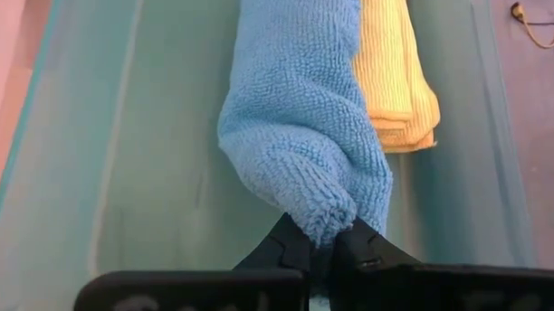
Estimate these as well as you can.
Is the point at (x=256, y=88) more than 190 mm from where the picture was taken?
No.
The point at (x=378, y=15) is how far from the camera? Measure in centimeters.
16.8 cm.
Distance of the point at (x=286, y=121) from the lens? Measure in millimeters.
126 mm.
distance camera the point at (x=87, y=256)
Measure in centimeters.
12.6 cm.
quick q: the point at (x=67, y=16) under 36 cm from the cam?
Yes.
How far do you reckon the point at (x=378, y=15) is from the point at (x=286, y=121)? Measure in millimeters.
95 mm.
